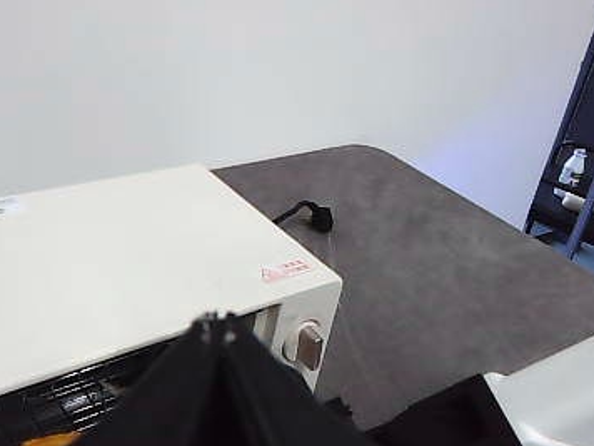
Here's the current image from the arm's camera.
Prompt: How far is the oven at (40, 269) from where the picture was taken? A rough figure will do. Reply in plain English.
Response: 510 millimetres, roughly.

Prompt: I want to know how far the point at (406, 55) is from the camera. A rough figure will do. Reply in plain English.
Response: The depth is 1298 millimetres.

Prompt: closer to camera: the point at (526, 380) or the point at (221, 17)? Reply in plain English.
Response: Should be the point at (526, 380).

